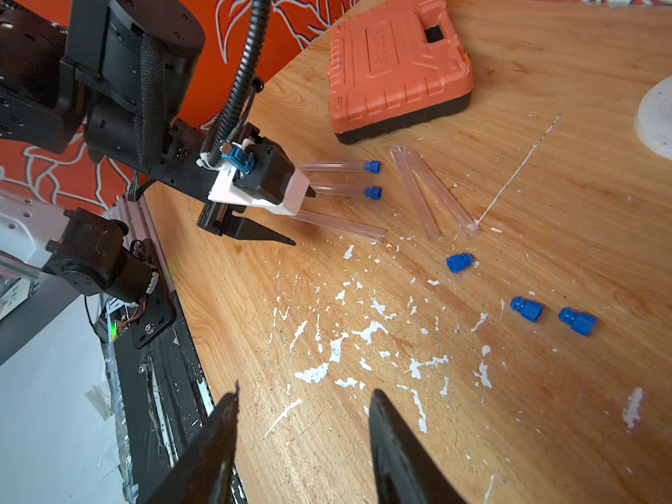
If a line-scan sensor read this frame column by column starting from the left edge, which would it capture first, the blue stopper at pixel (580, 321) or the test tube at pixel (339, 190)?
The test tube.
In a Ken Burns effect going from the blue stopper to the test tube, does the view drift right or left?
Left.
Suppose a person claims the test tube is farther from the lens than the blue stopper. Is that person right or wrong?
Right.
